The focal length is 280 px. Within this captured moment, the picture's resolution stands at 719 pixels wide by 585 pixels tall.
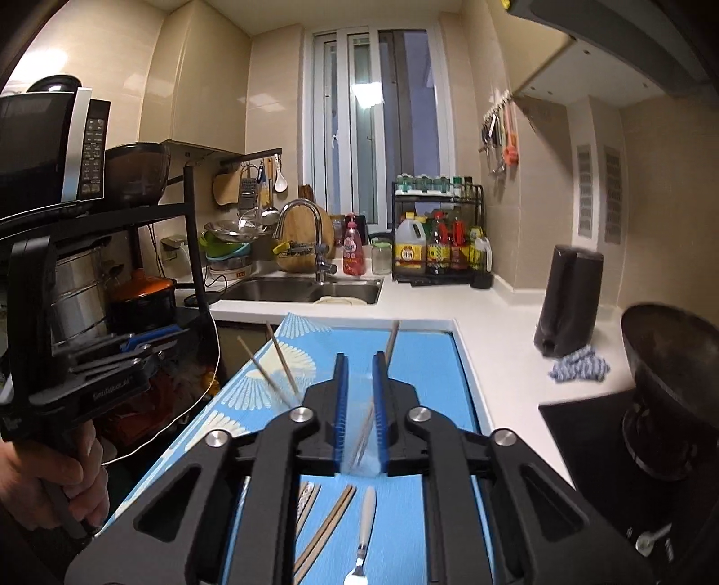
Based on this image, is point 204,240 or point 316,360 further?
point 204,240

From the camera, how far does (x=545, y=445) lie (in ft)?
0.937

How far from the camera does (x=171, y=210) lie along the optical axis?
650mm

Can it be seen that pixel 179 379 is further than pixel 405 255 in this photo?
No

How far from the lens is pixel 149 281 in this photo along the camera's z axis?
672 millimetres

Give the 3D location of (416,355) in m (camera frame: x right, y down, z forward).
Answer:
(0.139, 0.147, 0.649)

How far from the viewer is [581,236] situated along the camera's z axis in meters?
0.649

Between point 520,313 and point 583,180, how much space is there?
0.486m

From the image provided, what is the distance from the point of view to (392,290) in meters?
1.033

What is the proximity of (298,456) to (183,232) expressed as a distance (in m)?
1.348

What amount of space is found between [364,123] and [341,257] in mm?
709

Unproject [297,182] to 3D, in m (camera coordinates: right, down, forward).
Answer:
(-0.307, -0.553, 1.266)

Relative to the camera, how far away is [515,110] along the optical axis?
61.6 cm

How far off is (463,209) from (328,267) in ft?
2.162

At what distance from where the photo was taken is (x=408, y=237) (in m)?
1.094

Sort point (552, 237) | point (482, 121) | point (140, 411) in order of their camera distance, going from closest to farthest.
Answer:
point (140, 411), point (552, 237), point (482, 121)

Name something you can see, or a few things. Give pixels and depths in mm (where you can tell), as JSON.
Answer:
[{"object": "fork", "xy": [361, 535]}, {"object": "microwave", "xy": [49, 149]}, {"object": "window", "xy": [375, 121]}, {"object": "steel sink", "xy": [310, 290], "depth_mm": 1146}]

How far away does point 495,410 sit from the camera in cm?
38.0
